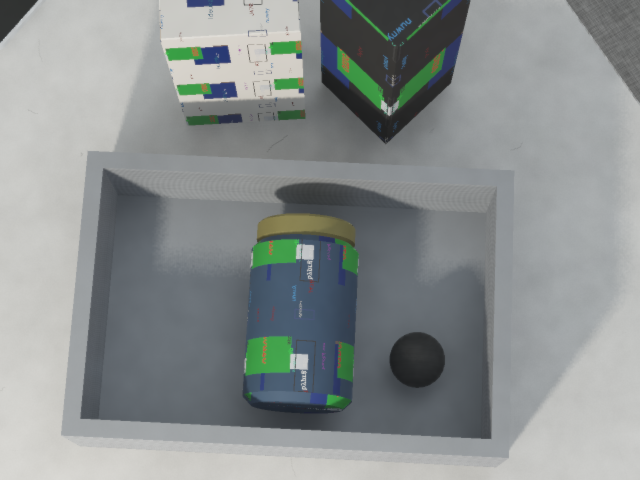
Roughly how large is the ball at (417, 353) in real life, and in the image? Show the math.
True span ≈ 3.9 cm
Edges: (417, 332), (417, 387)
Span in pixels = 387 - 332 = 55 px
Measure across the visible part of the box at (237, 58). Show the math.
True span ≈ 8.9 cm
Edges: (168, 63), (301, 55)
Span in pixels = √((301 - 168)² + (63 - 55)²) = 133 px
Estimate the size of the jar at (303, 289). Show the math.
True span ≈ 13.9 cm
Edges: (296, 412), (308, 214)
Span in pixels = √((308 - 296)² + (412 - 214)²) = 198 px
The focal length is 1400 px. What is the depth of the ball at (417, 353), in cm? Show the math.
Depth = focal length · true span / span in pixels = 1400 · 3.9 / 55 = 99.3 cm
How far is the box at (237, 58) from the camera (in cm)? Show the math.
Depth = focal length · true span / span in pixels = 1400 · 8.9 / 133 = 93.7 cm
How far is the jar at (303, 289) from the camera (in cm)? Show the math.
Depth = focal length · true span / span in pixels = 1400 · 13.9 / 198 = 98.3 cm
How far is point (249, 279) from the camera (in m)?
1.038
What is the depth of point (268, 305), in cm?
96.3
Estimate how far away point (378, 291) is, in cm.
103.5
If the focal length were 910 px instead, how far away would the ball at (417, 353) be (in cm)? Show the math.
Depth = focal length · true span / span in pixels = 910 · 3.9 / 55 = 64.5 cm
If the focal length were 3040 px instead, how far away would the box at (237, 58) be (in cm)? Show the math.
Depth = focal length · true span / span in pixels = 3040 · 8.9 / 133 = 203.4 cm
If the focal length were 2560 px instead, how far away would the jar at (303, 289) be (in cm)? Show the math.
Depth = focal length · true span / span in pixels = 2560 · 13.9 / 198 = 179.7 cm
